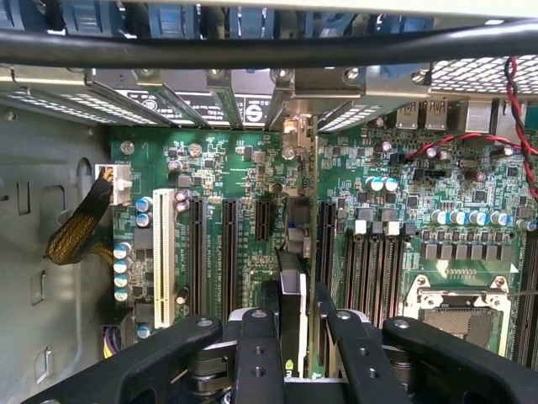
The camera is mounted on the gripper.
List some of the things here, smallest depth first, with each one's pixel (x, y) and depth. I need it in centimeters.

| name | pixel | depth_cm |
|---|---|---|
| black cable | [519, 37] | 6.2 |
| red black twisted wire | [510, 66] | 9.4 |
| black cable | [76, 238] | 14.3 |
| black cable | [115, 336] | 19.1 |
| green motherboard | [440, 242] | 21.9 |

